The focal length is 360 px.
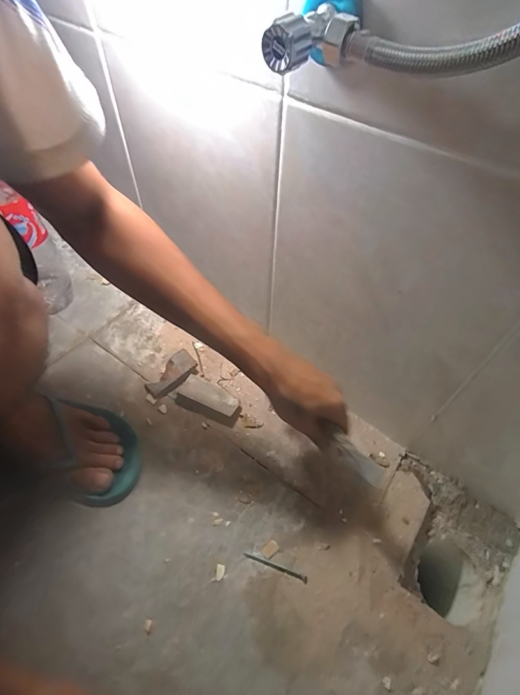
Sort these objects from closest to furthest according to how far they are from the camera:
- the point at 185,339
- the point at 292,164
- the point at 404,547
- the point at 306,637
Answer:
the point at 292,164 → the point at 306,637 → the point at 404,547 → the point at 185,339

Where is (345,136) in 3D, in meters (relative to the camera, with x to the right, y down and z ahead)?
(0.070, -0.171, 0.291)

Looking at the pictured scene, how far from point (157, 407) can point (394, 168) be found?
0.421 m

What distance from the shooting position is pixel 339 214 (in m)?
0.340

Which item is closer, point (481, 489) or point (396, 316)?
point (396, 316)

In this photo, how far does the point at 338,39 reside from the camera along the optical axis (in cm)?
22.4

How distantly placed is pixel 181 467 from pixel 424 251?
1.258 feet

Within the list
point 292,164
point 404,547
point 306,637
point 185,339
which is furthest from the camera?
point 185,339

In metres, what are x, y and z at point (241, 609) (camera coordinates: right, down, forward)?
(-0.020, 0.283, 0.386)

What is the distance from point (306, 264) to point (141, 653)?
444mm

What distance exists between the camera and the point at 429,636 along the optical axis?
0.377m

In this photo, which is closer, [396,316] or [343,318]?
[396,316]

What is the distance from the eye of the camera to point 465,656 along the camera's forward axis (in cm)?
36.8

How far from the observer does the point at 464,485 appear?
473 mm

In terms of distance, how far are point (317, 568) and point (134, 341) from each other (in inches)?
16.65

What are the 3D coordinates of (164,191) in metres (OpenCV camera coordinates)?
(-0.130, -0.212, 0.496)

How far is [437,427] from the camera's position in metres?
0.443

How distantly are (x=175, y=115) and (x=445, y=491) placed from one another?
575mm

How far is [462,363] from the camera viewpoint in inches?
13.79

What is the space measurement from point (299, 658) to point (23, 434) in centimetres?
39.7

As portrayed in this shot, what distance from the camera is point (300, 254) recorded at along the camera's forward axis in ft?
1.334

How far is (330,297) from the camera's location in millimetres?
420

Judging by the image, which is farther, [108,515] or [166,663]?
[108,515]
